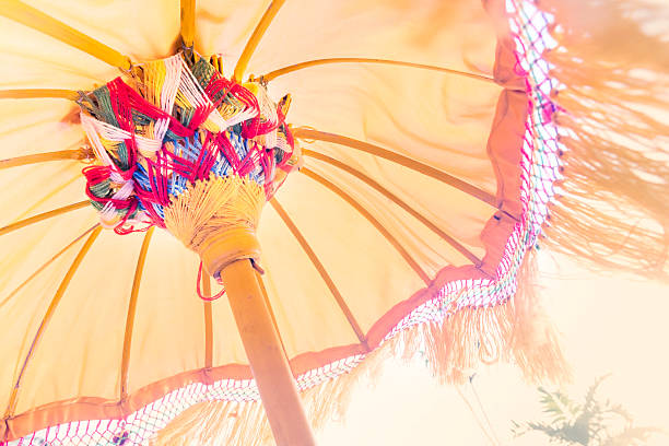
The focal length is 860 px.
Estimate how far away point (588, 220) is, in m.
1.695
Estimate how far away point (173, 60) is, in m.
1.683
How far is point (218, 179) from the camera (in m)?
1.774
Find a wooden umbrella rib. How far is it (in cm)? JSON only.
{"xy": [372, 61], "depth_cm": 178.9}
